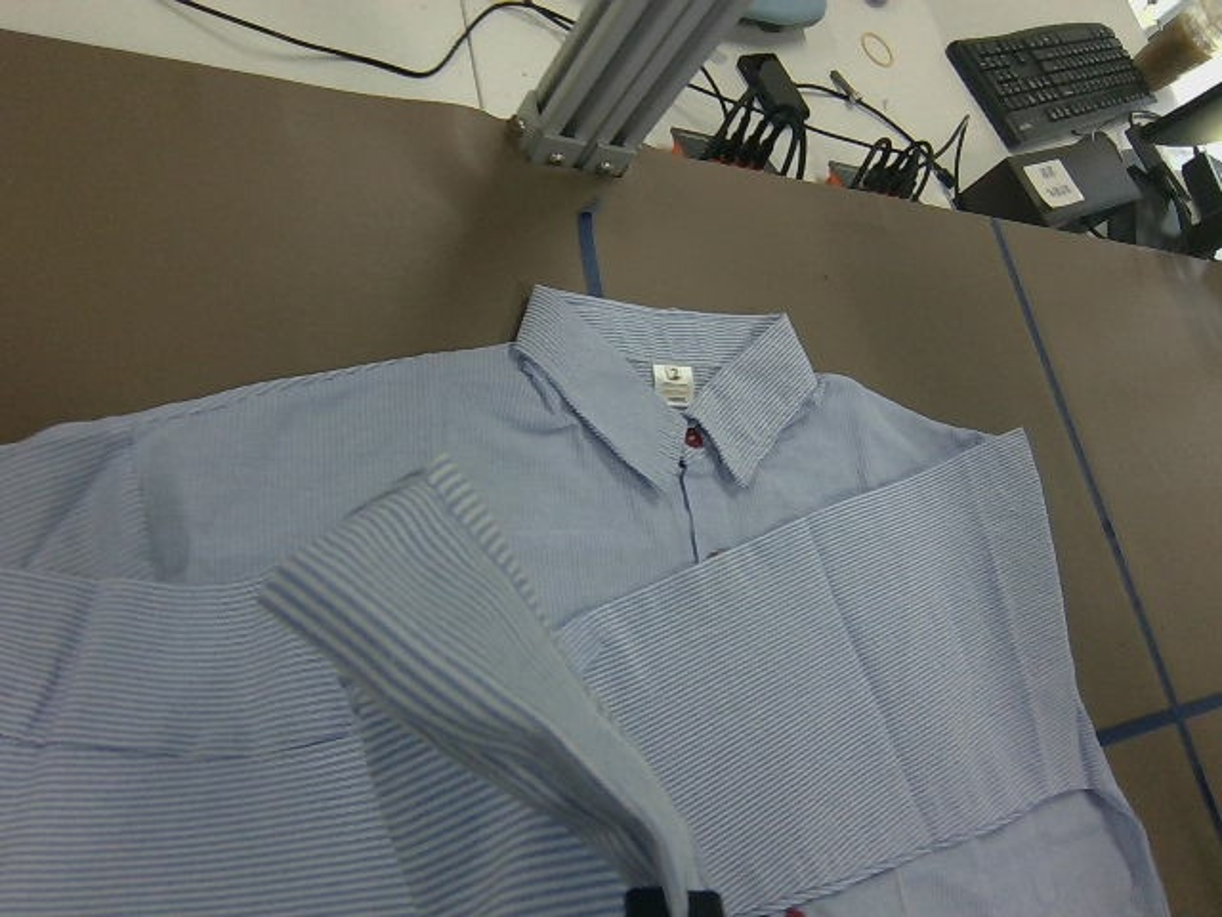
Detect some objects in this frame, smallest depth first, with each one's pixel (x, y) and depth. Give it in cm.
1. black power adapter: [778, 94], 70.2 cm
2. black box: [1091, 174], 93.5 cm
3. black keyboard: [1039, 83], 106.7 cm

